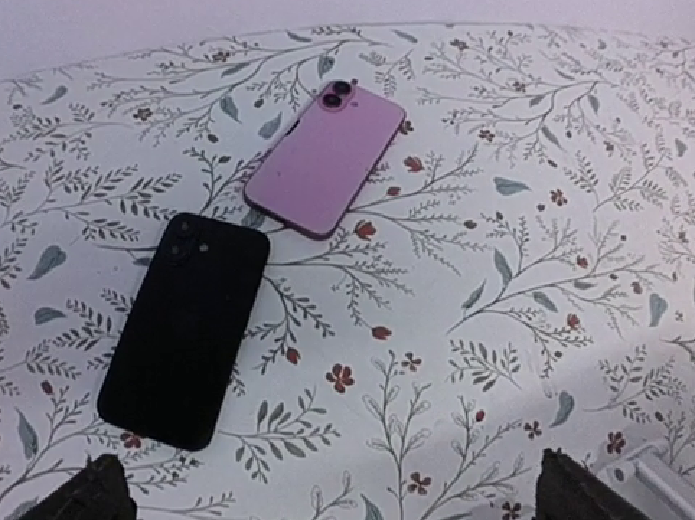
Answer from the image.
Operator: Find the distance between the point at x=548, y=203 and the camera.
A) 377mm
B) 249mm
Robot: A)
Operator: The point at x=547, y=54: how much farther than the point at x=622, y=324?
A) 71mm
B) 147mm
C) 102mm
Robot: B)
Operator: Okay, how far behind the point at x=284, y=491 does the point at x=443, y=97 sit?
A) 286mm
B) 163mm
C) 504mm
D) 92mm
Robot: B)
